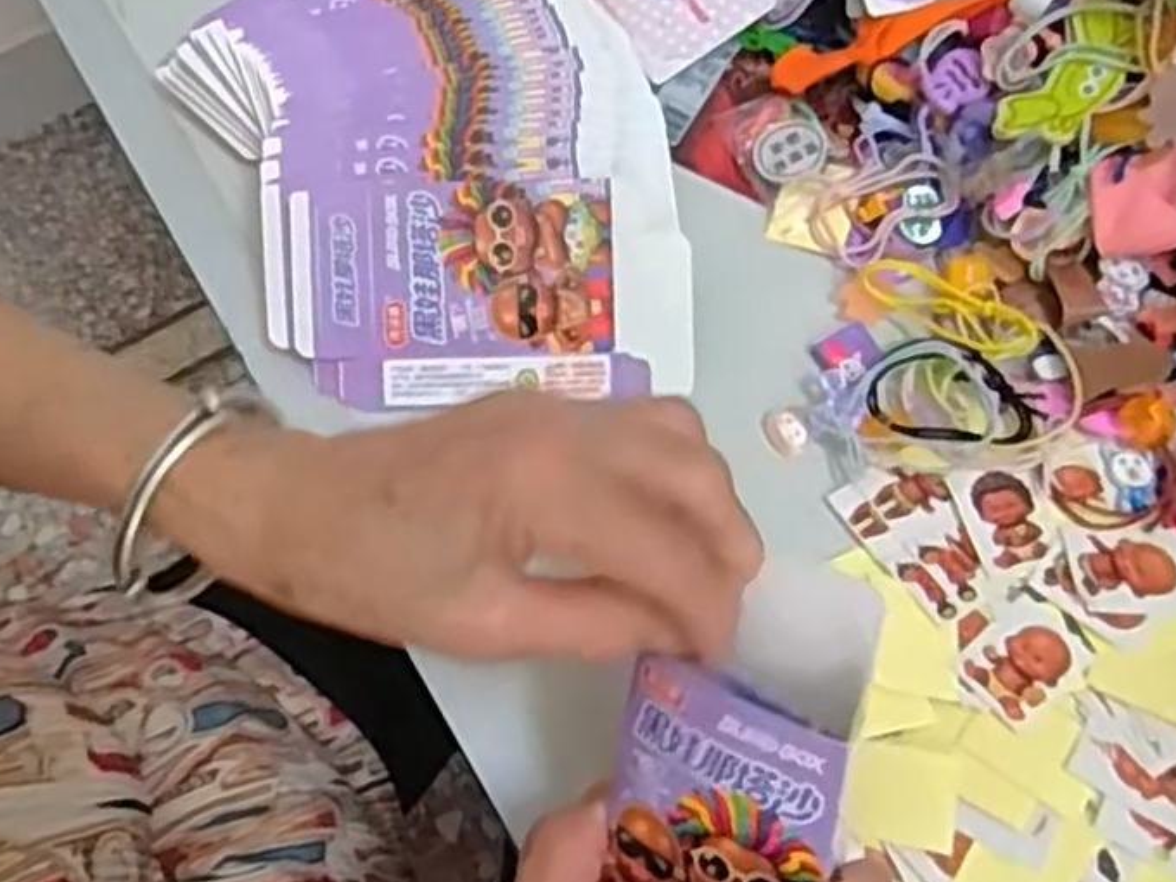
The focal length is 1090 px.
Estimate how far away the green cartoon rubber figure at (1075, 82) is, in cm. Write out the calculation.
Edge pixels: (1116, 3), (1017, 139)
Physical size ~ 6.3 cm
Size in the image = sqrt((1116 - 1017)**2 + (139 - 3)**2) = 168 px
Depth = focal length * physical size / size in the image = 1090 * 6.3 / 168 = 40.9 cm
